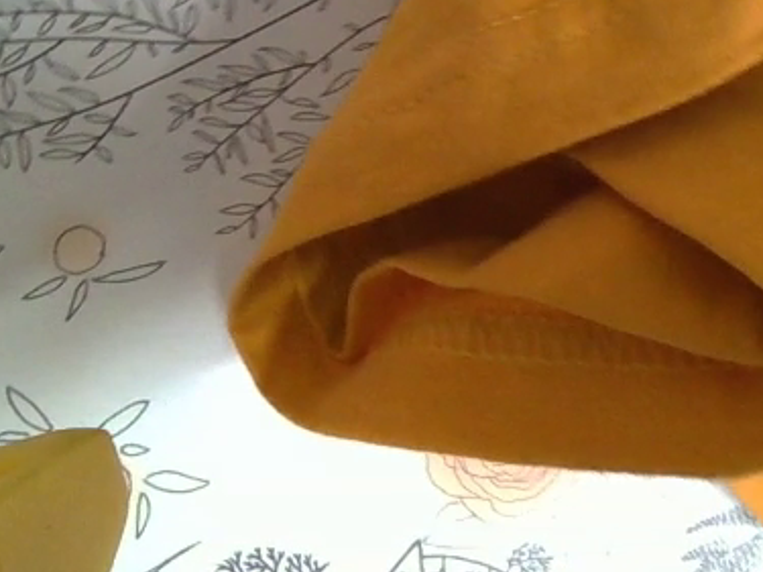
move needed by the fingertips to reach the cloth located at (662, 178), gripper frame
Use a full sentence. The gripper-frame move from the fingertips to the cloth located at (662, 178) is 23 mm right, 19 mm up and 36 mm forward.
